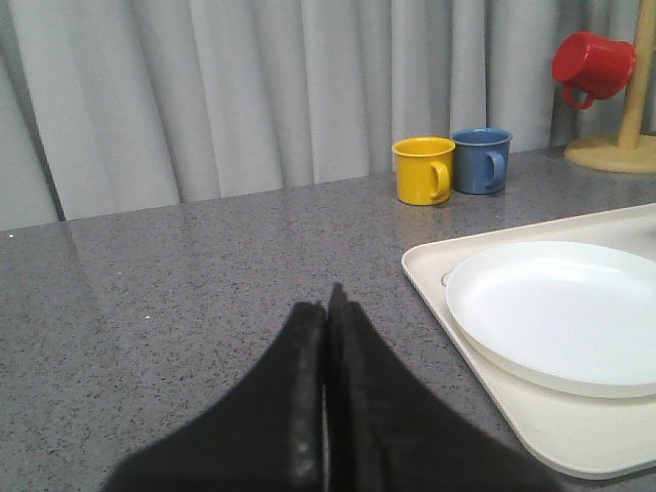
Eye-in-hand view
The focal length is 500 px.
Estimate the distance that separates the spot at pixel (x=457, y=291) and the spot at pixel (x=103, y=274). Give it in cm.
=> The distance is about 36.7 cm.
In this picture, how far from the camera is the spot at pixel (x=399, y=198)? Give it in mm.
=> That's 657 mm.
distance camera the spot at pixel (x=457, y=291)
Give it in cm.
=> About 42.8 cm from the camera.
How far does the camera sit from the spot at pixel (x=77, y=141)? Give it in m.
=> 0.651 m.
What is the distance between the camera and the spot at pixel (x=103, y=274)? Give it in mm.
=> 539 mm from the camera.
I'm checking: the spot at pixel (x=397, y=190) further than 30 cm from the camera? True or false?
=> True
